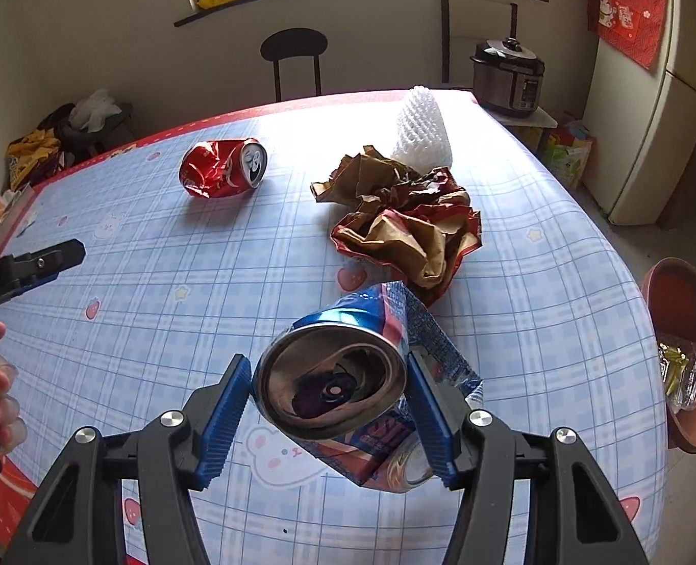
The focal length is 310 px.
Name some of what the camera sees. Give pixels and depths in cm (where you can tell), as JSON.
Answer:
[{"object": "crushed red can", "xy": [223, 170], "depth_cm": 30.3}, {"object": "white foam net sleeve", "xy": [421, 131]}, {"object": "black chair", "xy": [294, 44], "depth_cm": 82.8}, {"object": "fridge", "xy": [642, 106]}, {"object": "reddish-brown tub", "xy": [688, 345]}, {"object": "pressure cooker", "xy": [510, 73], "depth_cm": 78.1}]

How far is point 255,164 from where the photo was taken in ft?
1.073

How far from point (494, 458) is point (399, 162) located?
25.5 centimetres

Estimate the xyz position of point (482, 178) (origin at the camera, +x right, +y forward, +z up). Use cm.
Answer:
(15.0, 31.1, 11.3)

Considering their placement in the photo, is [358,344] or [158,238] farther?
[158,238]

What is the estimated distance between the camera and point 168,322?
25.4 centimetres

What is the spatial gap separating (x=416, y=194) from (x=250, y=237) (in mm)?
165

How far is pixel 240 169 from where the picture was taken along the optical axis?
30.2cm

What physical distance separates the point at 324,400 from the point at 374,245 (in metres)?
0.129

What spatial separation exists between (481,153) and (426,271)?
0.756 feet

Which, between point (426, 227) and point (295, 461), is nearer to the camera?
point (295, 461)

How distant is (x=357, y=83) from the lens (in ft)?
3.766

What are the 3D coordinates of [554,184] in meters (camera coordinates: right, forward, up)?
(0.217, 0.265, 0.099)

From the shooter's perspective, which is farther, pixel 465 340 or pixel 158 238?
pixel 158 238

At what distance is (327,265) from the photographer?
269mm

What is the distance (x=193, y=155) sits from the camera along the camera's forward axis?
31.9 cm

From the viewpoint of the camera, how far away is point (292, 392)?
0.334 feet

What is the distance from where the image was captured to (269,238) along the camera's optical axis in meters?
0.295
